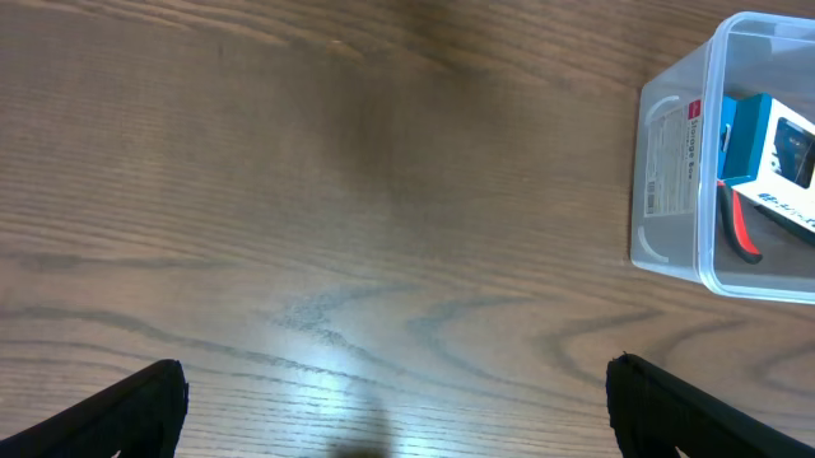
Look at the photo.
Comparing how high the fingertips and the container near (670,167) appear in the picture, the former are lower.
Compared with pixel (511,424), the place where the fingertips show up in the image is higher.
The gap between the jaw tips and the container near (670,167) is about 30.1 centimetres.
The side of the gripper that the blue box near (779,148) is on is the right.
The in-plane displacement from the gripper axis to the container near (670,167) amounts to 19.6 centimetres right and 2.1 centimetres down.
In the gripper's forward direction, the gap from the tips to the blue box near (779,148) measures 24.6 centimetres.
